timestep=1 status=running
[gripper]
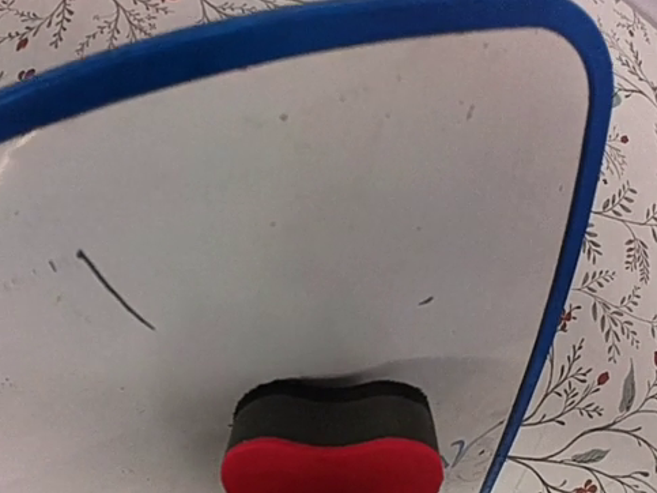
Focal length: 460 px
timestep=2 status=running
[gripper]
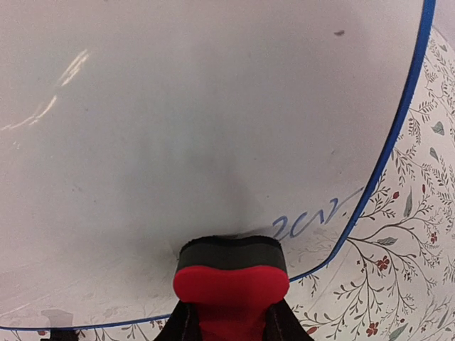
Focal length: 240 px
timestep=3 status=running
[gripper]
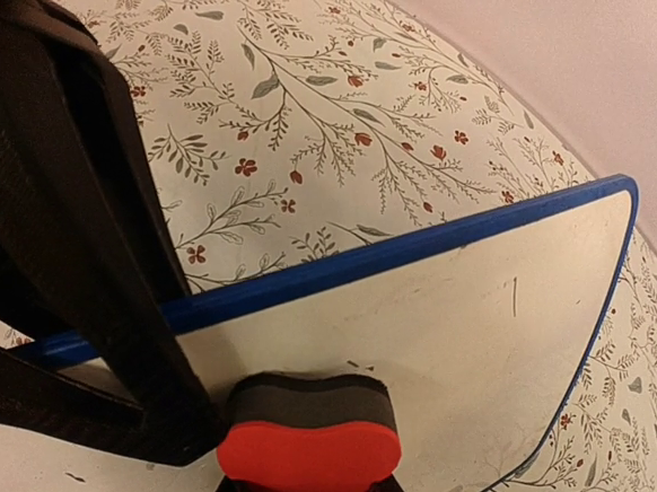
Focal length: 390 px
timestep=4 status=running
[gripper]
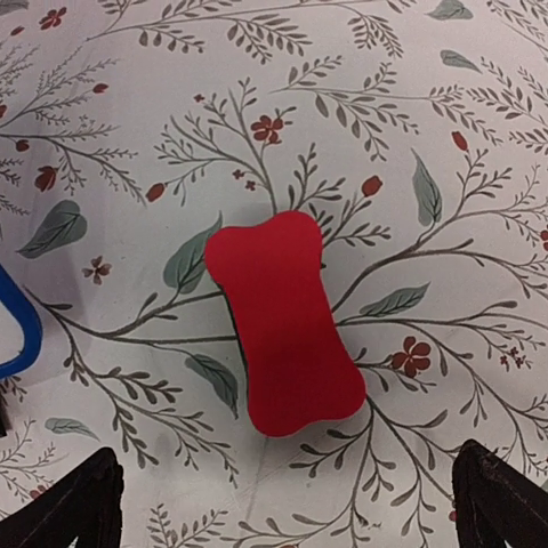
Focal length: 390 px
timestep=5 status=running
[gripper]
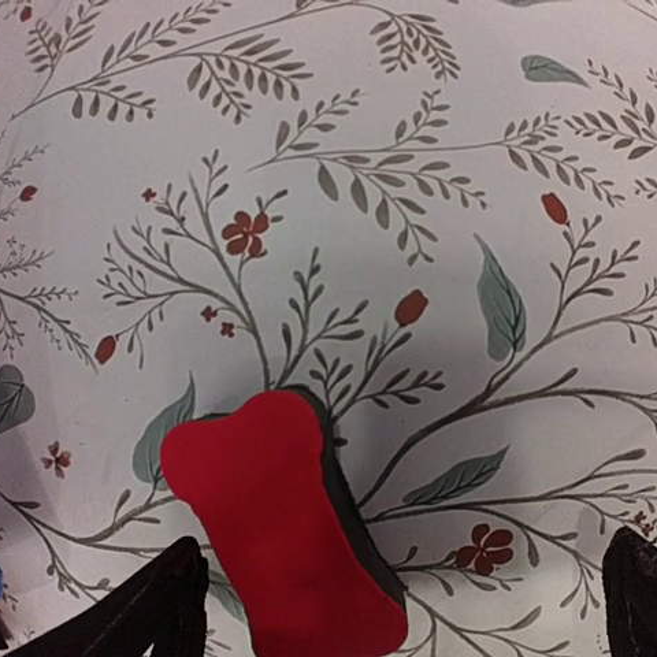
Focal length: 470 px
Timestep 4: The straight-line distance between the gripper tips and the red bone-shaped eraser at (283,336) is 0.04 m.
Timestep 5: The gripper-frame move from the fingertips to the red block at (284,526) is 0.03 m to the left, 0.01 m up and 0.00 m forward.
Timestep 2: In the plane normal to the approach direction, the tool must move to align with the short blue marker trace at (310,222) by 0.03 m to the right and 0.03 m up.
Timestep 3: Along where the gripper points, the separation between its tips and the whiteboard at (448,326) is 0.02 m.
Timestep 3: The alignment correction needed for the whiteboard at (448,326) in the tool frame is 0.04 m to the right and 0.03 m up.
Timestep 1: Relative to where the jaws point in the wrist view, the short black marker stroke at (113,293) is 0.06 m up.
